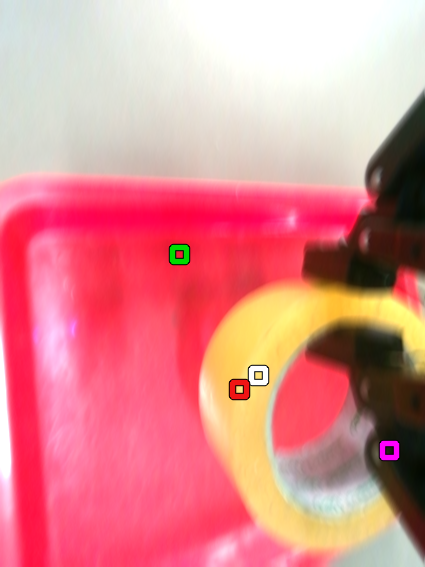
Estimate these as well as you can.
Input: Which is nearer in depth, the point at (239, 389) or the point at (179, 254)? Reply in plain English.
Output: When the point at (239, 389) and the point at (179, 254) are compared by distance to the camera, the closer is the point at (239, 389).
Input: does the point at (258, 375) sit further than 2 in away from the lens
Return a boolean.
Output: true
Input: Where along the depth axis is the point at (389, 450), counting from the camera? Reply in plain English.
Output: The image puts the point at (389, 450) at a depth of 3.9 in.
